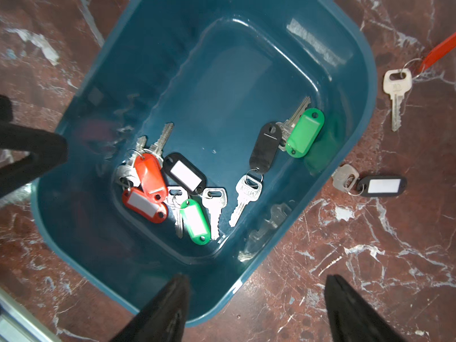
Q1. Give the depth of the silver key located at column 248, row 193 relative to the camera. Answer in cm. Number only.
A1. 19.4

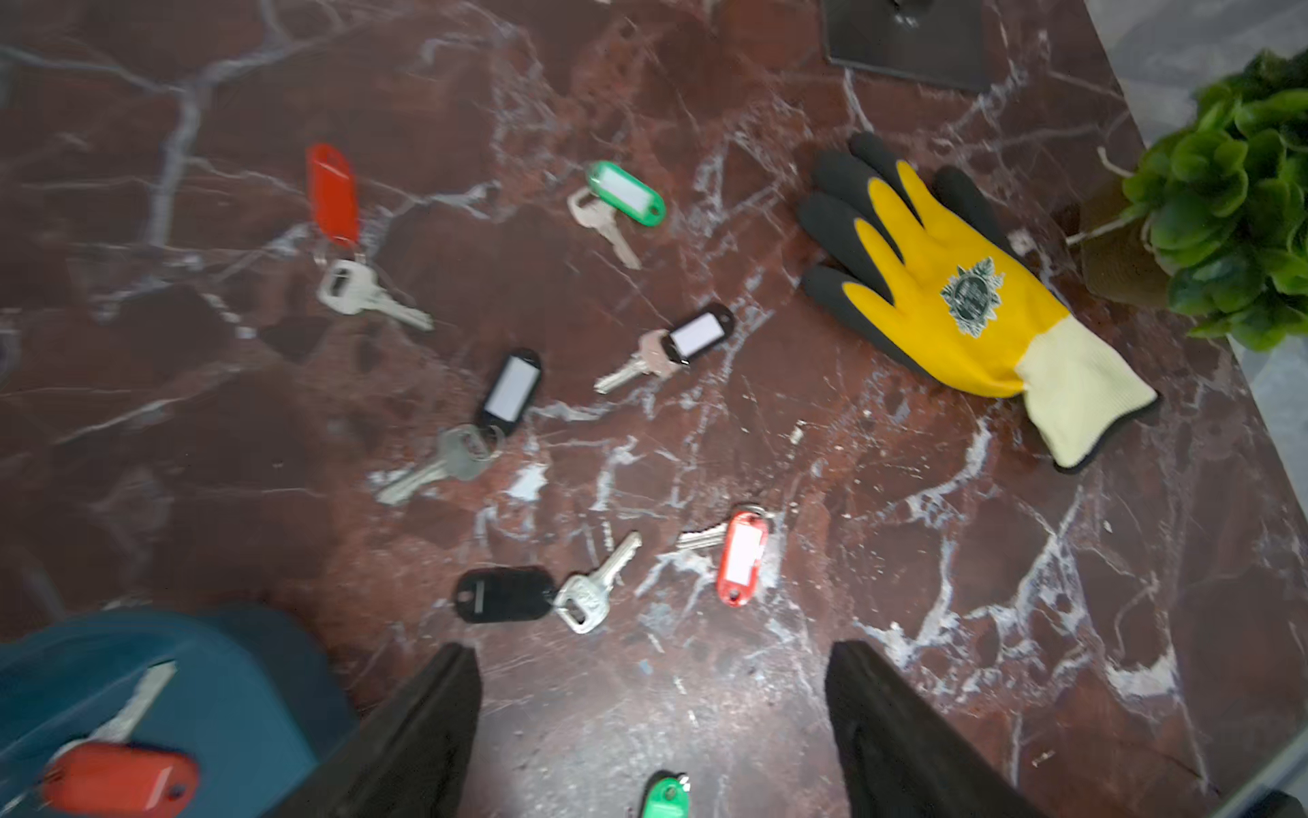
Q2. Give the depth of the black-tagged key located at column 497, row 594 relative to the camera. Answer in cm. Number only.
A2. 22.4

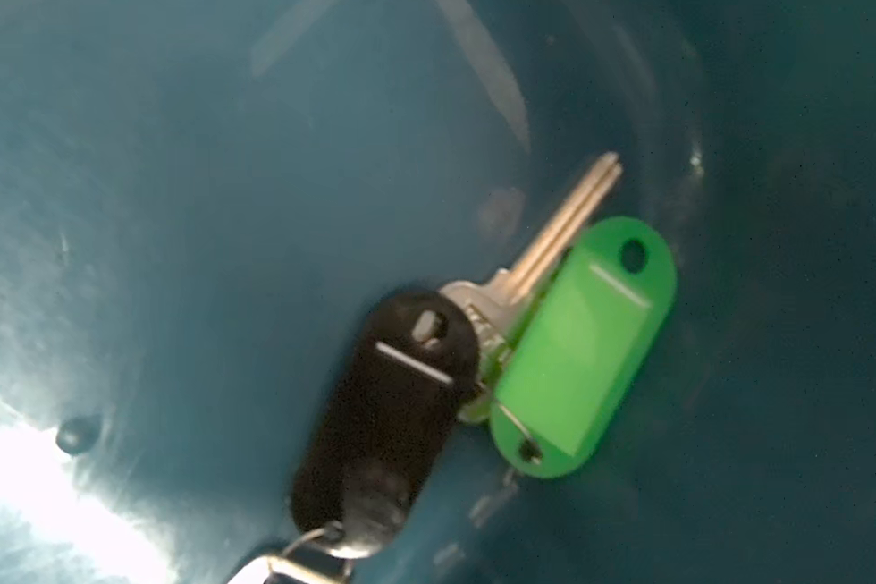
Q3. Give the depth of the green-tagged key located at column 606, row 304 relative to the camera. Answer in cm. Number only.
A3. 11.1

